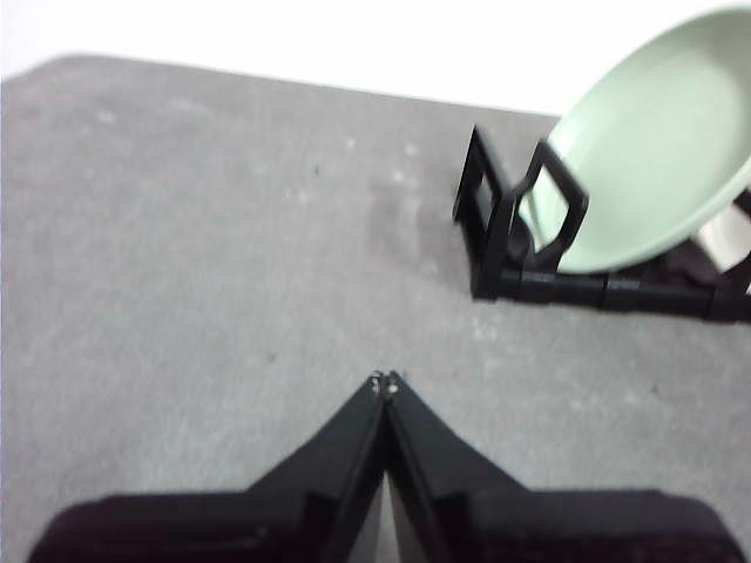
Input: For alignment with the green plate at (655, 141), how should the TCP move across and up or down in its own frame?
A: left: 18.9 cm; up: 3.3 cm
B: left: 18.9 cm; down: 3.3 cm
C: right: 18.9 cm; up: 3.3 cm
D: right: 18.9 cm; down: 3.3 cm
Output: C
Input: What is the depth gap between the gripper fingertips and the green plate, along the approach direction only?
A: 46.4 cm
B: 27.0 cm
Output: B
